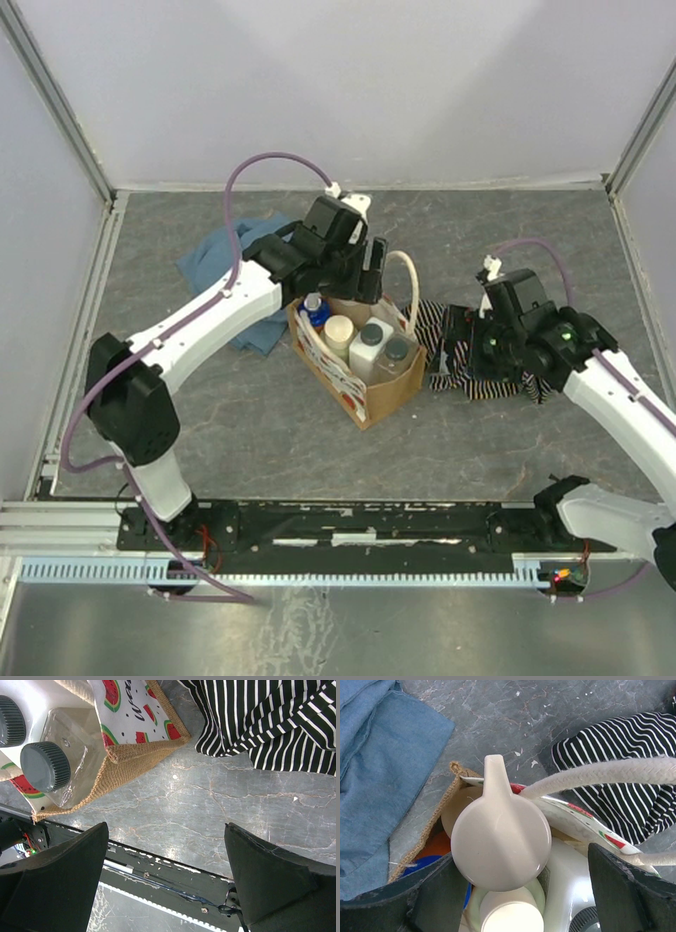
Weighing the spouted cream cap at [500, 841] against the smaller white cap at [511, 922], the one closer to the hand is the spouted cream cap.
